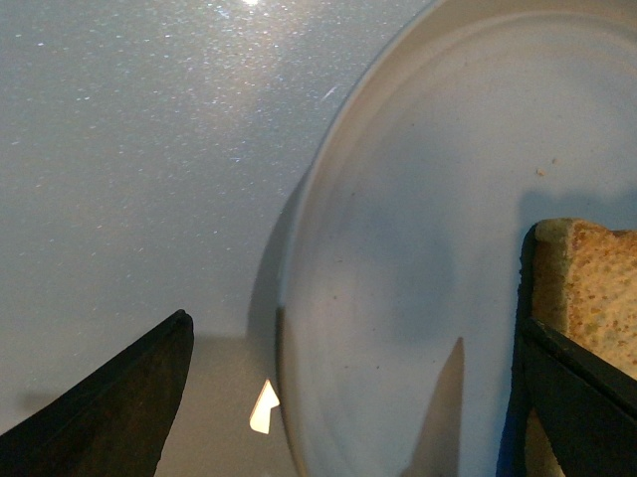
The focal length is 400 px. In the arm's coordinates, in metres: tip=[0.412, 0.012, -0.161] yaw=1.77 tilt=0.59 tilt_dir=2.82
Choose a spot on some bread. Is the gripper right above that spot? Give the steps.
Bread: pixel (597, 288)
Going straight down, the gripper lands at: (335, 318)
Gap right in the picture ≈ 0.071 m
Gap up in the picture ≈ 0.010 m
Picture right, in the arm's axes = (cos(yaw), sin(yaw)) = (cos(1.77), sin(1.77)) = (-0.198, 0.980)
Picture up, in the arm's axes = (-sin(yaw), cos(yaw)) = (-0.980, -0.198)
Move = gap right × picture right + gap up × picture up = 0.071 × (-0.198, 0.980) + 0.010 × (-0.980, -0.198) = (-0.024, 0.068) m
New position = tip + move = (0.412, 0.012) + (-0.024, 0.068) = (0.388, 0.080) m
Length of the move = √((-0.024)² + 0.068²) = 0.072 m
Lined up (within 0.02 m)? 0.072 ≥ 0.02, so no
